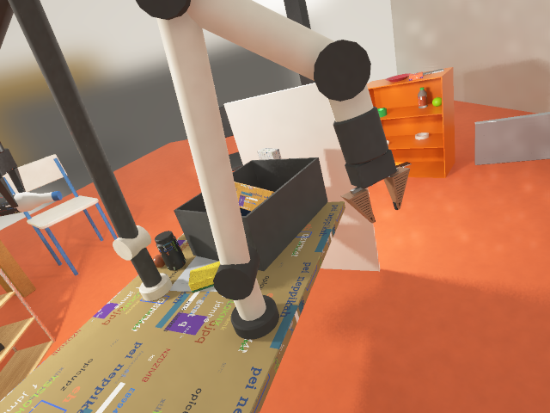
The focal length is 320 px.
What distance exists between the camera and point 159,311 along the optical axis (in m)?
0.836

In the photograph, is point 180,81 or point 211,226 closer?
point 180,81

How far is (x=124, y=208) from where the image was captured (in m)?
0.791

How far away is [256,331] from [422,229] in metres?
1.513

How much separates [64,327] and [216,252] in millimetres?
1561

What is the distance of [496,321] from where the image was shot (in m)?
1.230

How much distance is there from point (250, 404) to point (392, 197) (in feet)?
1.413

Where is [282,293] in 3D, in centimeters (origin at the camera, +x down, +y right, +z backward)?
(21.1, 1.8, -77.5)

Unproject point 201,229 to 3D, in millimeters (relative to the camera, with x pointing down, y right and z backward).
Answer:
(67, -217, -947)

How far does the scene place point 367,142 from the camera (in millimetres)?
483

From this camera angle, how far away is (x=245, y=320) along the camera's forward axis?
0.677 metres

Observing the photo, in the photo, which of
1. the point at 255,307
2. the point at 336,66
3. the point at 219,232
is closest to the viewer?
the point at 336,66

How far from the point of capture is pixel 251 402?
21.62 inches

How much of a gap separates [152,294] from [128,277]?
157.1 cm

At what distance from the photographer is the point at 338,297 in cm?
155.9

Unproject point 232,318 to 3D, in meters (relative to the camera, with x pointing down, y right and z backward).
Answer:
(0.242, -0.092, -0.692)

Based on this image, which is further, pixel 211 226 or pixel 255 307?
pixel 255 307

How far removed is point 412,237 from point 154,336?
1512mm

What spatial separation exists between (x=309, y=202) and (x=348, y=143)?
559 mm

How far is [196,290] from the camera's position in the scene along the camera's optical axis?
86.8 centimetres

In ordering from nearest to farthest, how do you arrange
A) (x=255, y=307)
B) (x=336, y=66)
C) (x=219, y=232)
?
(x=336, y=66) → (x=219, y=232) → (x=255, y=307)

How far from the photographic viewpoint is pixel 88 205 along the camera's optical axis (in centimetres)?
251.0

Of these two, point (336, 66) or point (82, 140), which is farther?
point (82, 140)
